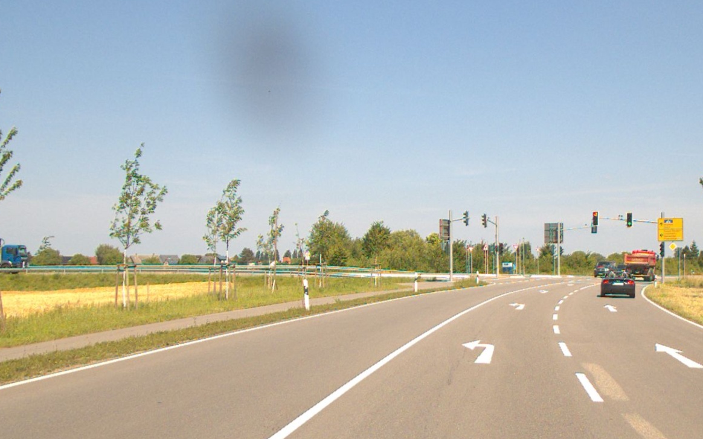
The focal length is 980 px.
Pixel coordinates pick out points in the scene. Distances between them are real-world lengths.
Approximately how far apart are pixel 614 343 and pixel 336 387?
30.3 ft

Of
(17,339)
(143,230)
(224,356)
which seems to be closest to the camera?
(224,356)

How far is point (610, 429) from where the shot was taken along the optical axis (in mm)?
9038

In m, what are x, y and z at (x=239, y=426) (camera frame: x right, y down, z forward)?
(-1.05, 1.86, 9.26)

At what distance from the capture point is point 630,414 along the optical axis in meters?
9.99

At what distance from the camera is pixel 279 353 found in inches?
664

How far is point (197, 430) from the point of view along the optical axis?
8943mm

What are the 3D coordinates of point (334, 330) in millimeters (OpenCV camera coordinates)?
(-376, 2468, 22816)

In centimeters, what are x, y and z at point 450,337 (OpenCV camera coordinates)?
(213, 242, 2074)

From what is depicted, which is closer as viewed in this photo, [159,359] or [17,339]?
[159,359]

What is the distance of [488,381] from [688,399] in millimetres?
2682

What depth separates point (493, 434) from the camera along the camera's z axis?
28.9 feet

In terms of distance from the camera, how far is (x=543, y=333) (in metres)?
22.4

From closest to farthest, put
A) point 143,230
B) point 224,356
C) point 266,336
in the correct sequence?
point 224,356 < point 266,336 < point 143,230

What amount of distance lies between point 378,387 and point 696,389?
13.4 feet

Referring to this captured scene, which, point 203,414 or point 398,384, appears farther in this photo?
point 398,384

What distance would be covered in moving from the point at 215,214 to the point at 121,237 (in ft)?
66.6

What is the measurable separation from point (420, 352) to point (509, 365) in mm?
2528

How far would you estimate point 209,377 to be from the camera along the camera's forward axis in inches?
516

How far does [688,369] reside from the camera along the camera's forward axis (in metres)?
14.6

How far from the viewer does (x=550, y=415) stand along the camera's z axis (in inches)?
388

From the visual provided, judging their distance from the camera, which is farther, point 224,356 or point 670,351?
point 670,351

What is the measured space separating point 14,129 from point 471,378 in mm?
18861
